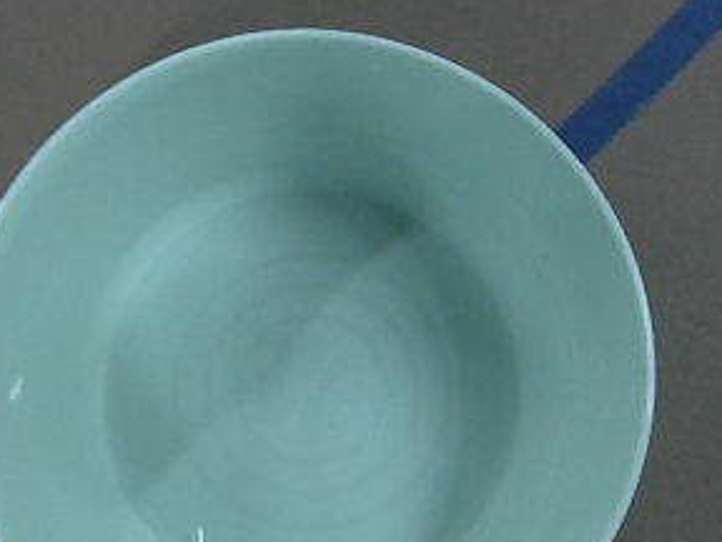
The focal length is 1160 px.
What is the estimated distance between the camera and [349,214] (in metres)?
0.24

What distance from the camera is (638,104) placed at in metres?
0.26

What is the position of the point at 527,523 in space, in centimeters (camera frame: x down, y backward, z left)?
(4.7, -21.4, -3.1)

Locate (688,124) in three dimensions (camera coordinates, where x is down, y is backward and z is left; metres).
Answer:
(-0.032, -0.256, -0.072)

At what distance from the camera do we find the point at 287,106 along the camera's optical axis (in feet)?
0.74

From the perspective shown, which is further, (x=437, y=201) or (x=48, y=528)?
(x=437, y=201)

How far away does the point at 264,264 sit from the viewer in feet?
0.80

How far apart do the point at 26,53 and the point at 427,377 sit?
11.5 centimetres

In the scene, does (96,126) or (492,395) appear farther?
(492,395)

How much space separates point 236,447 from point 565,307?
72 mm

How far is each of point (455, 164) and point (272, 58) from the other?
1.62 inches

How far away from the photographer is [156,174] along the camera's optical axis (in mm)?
230

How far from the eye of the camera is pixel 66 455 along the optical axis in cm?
22.4

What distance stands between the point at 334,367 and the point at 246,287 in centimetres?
2.5

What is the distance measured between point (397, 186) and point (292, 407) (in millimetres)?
50

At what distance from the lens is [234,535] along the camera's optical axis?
230 mm

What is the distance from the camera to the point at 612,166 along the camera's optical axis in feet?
0.83

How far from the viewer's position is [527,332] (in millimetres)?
232

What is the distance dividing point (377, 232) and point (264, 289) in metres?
0.03

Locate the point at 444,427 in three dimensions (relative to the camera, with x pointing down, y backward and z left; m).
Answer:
(0.032, -0.236, -0.017)

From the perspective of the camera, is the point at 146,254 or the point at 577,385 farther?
the point at 146,254
